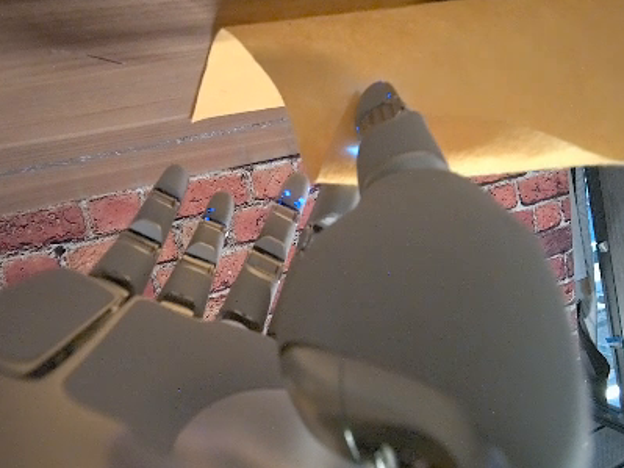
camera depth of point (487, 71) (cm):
20.3
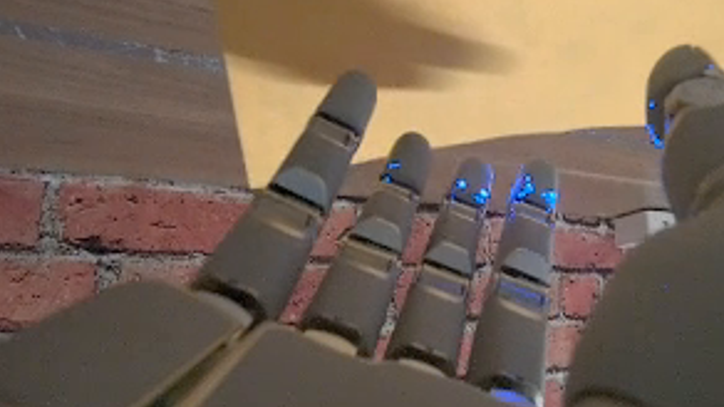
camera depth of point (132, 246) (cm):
58.8
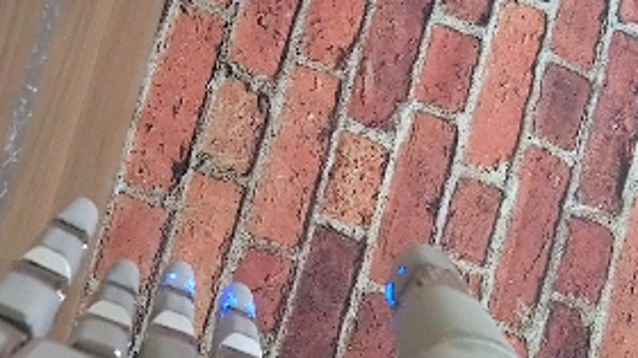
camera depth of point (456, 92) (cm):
61.7
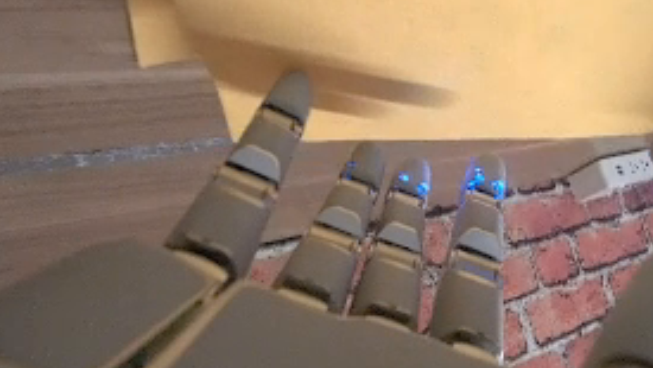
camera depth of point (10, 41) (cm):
21.9
